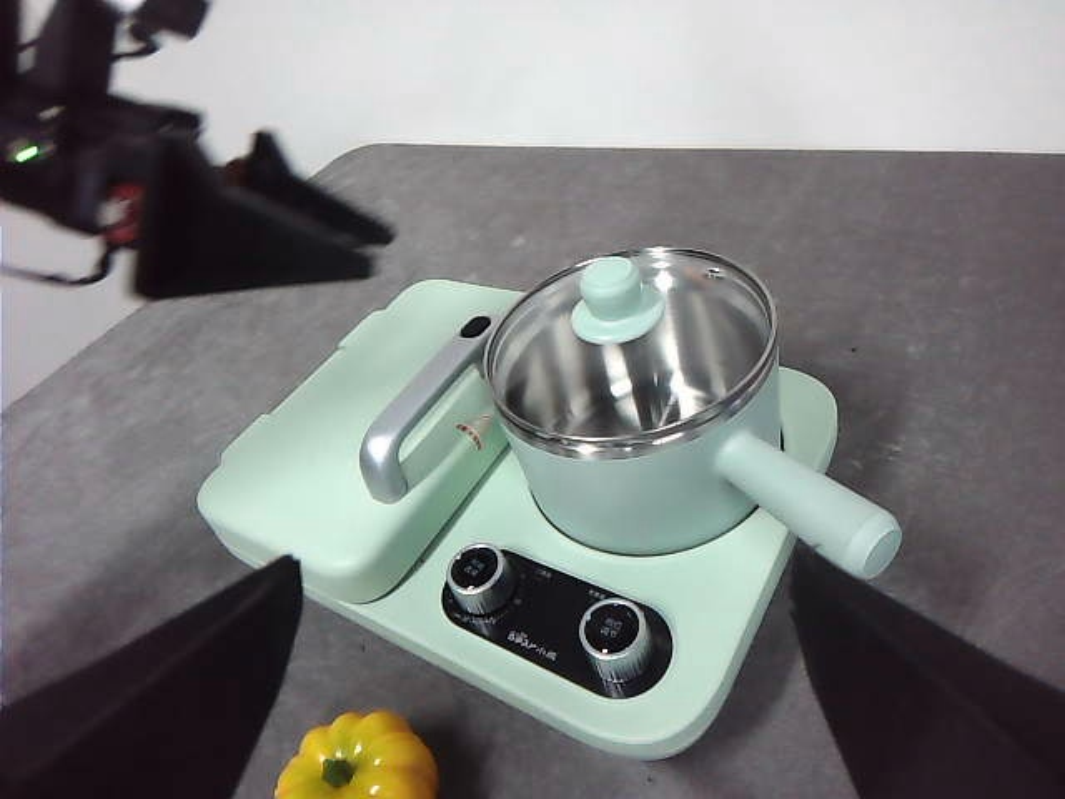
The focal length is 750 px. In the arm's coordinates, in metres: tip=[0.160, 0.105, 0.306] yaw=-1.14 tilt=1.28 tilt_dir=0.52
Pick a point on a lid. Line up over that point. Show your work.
Lid: pixel (631, 352)
Going straight down, the gripper lands: below the picture
Gap right in the picture ≈ 0.008 m
Gap up in the picture ≈ 0.242 m
Picture right, in the arm's axes = (cos(yaw), sin(yaw)) = (cos(-1.14), sin(-1.14)) = (0.418, -0.909)
Picture up, in the arm's axes = (-sin(yaw), cos(yaw)) = (0.909, 0.418)
Move = gap right × picture right + gap up × picture up = 0.008 × (0.418, -0.909) + 0.242 × (0.909, 0.418) = (0.223, 0.094) m
New position = tip + move = (0.160, 0.105) + (0.223, 0.094) = (0.383, 0.199) m
Distance to move = √(0.223² + 0.094²) = 0.242 m
Lined up before the move (within 0.02 m)? 0.242 ≥ 0.02, so no
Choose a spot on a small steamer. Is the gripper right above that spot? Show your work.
Small steamer: pixel (643, 476)
Going straight down, the gripper lands: below the picture
Gap right in the picture ≈ 0.002 m
Gap up in the picture ≈ 0.177 m
Picture right, in the arm's axes = (cos(yaw), sin(yaw)) = (cos(-1.14), sin(-1.14)) = (0.418, -0.909)
Picture up, in the arm's axes = (-sin(yaw), cos(yaw)) = (0.909, 0.418)
Move = gap right × picture right + gap up × picture up = 0.002 × (0.418, -0.909) + 0.177 × (0.909, 0.418) = (0.162, 0.072) m
New position = tip + move = (0.160, 0.105) + (0.162, 0.072) = (0.322, 0.177) m
Distance to move = √(0.162² + 0.072²) = 0.177 m
Lined up (within 0.02 m)? 0.177 ≥ 0.02, so no
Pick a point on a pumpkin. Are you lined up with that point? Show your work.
Pumpkin: pixel (358, 761)
Going straight down, the gripper lands: below the picture
Gap right in the picture ≈ -0.162 m
Gap up in the picture ≈ 0.098 m
Picture right, in the arm's axes = (cos(yaw), sin(yaw)) = (cos(-1.14), sin(-1.14)) = (0.418, -0.909)
Picture up, in the arm's axes = (-sin(yaw), cos(yaw)) = (0.909, 0.418)
Move = gap right × picture right + gap up × picture up = -0.162 × (0.418, -0.909) + 0.098 × (0.909, 0.418) = (0.021, 0.188) m
New position = tip + move = (0.160, 0.105) + (0.021, 0.188) = (0.181, 0.293) m
Distance to move = √(0.021² + 0.188²) = 0.189 m
Lined up (within 0.02 m)? 0.189 ≥ 0.02, so no
